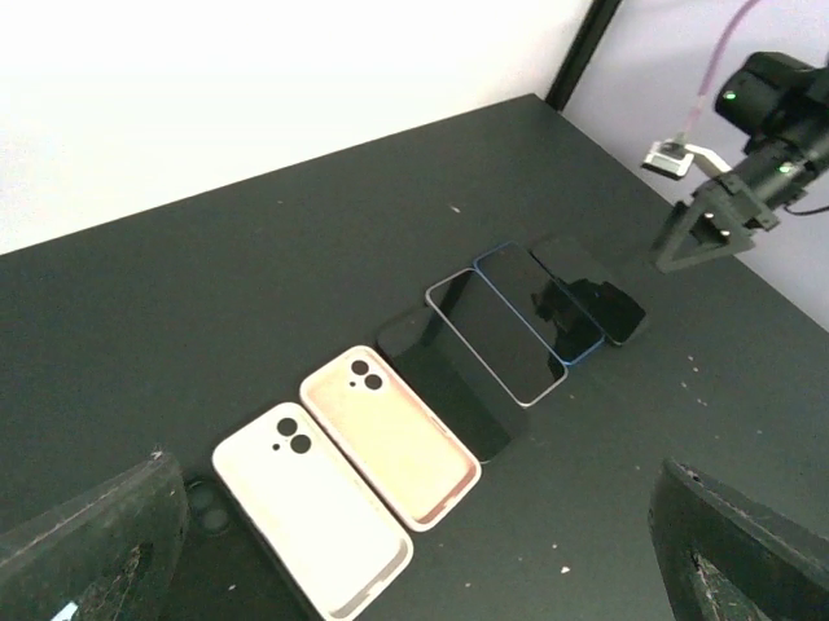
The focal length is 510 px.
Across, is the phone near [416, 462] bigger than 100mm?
No.
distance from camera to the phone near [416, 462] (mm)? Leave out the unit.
402
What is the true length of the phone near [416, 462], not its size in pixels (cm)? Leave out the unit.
15
